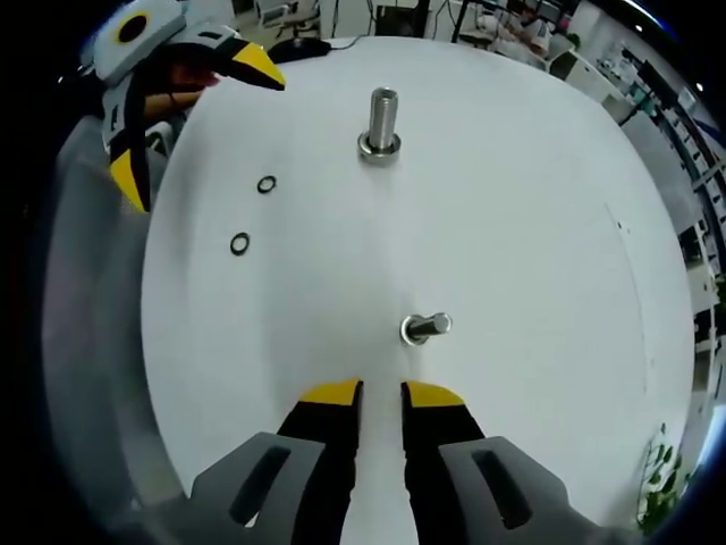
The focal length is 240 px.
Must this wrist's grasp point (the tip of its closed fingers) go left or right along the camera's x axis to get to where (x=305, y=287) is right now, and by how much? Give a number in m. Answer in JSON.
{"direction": "left", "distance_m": 0.049}

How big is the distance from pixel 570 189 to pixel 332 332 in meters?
0.310

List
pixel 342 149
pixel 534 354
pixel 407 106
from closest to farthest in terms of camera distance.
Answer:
1. pixel 534 354
2. pixel 342 149
3. pixel 407 106

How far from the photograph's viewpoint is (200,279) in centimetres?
15.7

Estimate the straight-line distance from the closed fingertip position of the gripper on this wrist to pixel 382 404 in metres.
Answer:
0.027

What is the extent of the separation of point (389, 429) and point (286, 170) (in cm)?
21.8

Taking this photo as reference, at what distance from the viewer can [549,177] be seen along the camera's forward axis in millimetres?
207

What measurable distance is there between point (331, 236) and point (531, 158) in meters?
0.247

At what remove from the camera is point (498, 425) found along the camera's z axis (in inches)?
5.43

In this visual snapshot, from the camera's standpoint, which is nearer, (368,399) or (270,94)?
(368,399)

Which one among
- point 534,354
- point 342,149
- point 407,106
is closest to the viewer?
point 534,354

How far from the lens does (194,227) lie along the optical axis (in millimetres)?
168

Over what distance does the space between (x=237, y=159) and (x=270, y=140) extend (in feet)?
0.125

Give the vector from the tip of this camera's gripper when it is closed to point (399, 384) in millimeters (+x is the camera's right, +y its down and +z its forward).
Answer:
(14, 8, 20)

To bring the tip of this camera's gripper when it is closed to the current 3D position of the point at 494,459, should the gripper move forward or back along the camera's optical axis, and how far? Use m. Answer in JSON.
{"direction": "back", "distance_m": 0.077}

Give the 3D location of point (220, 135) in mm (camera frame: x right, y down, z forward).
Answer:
(-174, -163, 200)

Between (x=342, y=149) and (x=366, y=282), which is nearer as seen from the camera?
(x=366, y=282)

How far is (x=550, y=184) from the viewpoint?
0.204 meters

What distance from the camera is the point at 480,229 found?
17.9 cm

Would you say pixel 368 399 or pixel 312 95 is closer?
pixel 368 399

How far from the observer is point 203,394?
5.24 inches

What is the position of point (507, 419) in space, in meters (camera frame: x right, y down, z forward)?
(0.103, 0.108, 0.139)

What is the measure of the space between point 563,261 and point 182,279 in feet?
1.126

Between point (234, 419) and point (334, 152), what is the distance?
0.763 feet

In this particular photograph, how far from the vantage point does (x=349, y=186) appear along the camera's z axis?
0.184 meters

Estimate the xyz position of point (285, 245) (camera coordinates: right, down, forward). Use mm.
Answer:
(-64, -23, 167)

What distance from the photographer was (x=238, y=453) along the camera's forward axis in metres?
0.045
